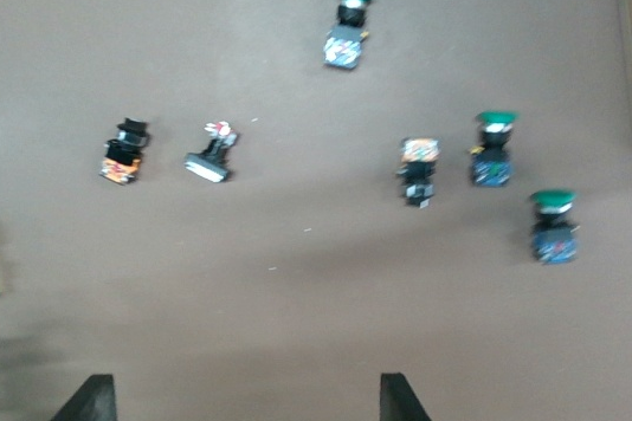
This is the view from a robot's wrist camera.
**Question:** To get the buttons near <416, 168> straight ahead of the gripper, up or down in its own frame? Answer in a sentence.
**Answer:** In gripper coordinates, the vertical direction toward the buttons near <416, 168> is up.

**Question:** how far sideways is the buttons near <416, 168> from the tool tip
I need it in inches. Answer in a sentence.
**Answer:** In the left-right direction, the buttons near <416, 168> is displaced from the claw by 6.7 inches right.

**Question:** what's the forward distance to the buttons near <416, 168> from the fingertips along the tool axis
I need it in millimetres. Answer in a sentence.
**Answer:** To be level with the buttons near <416, 168>, the gripper must still advance 357 millimetres.

